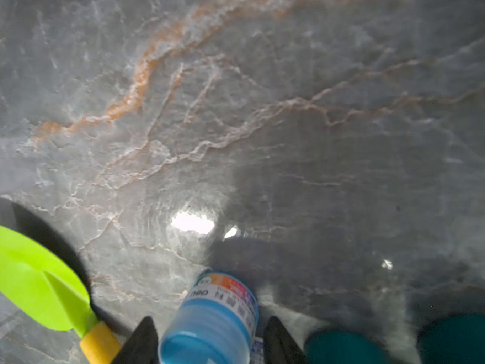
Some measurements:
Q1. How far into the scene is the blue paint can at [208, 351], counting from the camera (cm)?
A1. 8.3 centimetres

